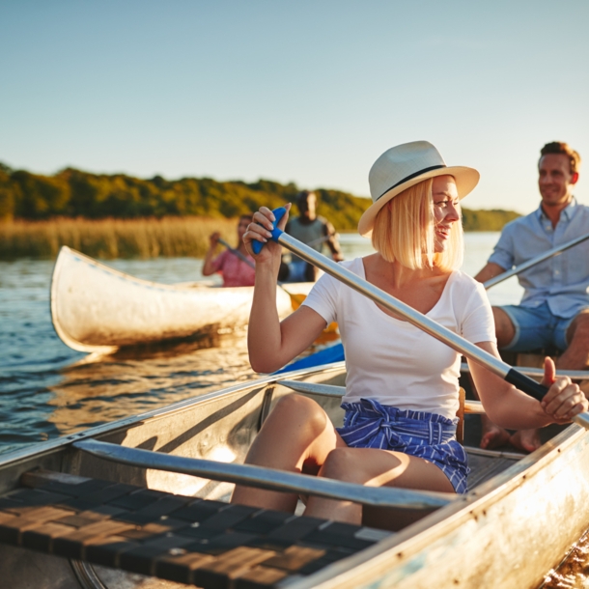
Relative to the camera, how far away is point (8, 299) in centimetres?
962

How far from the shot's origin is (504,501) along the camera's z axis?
5.23 ft

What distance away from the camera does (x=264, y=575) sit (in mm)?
1161

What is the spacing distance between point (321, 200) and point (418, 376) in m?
53.8

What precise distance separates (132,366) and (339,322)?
437 cm

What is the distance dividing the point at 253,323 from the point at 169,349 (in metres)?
5.18

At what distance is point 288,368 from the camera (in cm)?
463

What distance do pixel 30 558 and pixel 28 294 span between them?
9141 mm

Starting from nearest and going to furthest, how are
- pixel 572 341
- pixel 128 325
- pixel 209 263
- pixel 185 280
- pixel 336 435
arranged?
1. pixel 336 435
2. pixel 572 341
3. pixel 128 325
4. pixel 209 263
5. pixel 185 280

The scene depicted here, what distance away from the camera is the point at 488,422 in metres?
3.19

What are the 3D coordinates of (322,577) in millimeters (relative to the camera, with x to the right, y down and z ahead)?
(45, 443, 1086)

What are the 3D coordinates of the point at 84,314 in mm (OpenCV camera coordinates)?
(-1819, 171, 6012)

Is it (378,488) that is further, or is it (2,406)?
(2,406)

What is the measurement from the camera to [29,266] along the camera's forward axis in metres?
14.8

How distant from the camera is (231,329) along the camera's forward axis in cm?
781

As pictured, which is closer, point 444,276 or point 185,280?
point 444,276

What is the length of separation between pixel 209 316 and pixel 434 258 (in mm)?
5302

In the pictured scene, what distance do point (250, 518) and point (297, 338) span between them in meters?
0.64

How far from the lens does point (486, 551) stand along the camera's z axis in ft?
4.99

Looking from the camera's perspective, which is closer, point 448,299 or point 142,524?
point 142,524

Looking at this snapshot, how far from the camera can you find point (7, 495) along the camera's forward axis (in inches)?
62.7

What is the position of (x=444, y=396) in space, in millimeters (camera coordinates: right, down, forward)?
(421, 286, 1948)

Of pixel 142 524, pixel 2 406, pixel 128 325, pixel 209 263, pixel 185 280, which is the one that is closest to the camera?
pixel 142 524
